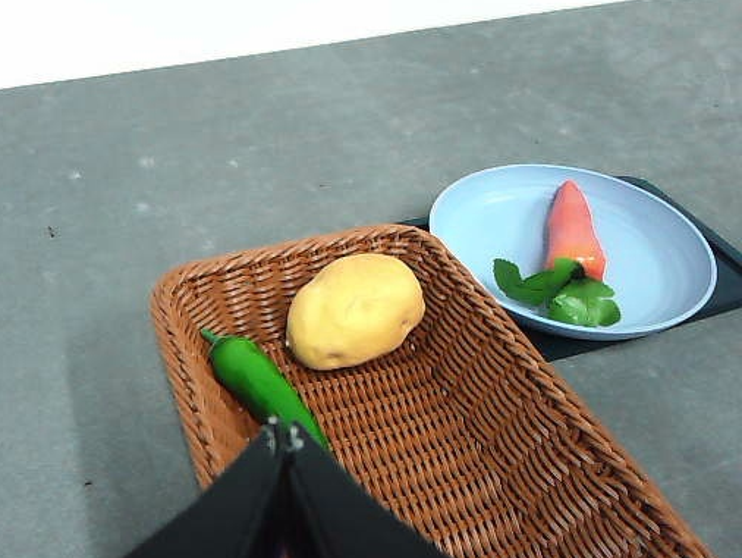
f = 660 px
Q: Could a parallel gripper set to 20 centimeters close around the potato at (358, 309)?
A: Yes.
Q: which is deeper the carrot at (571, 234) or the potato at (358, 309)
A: carrot
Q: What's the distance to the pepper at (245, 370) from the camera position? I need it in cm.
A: 38.4
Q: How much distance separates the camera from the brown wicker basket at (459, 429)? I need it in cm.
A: 39.0
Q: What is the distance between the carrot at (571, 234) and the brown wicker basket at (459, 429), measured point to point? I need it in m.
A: 0.211
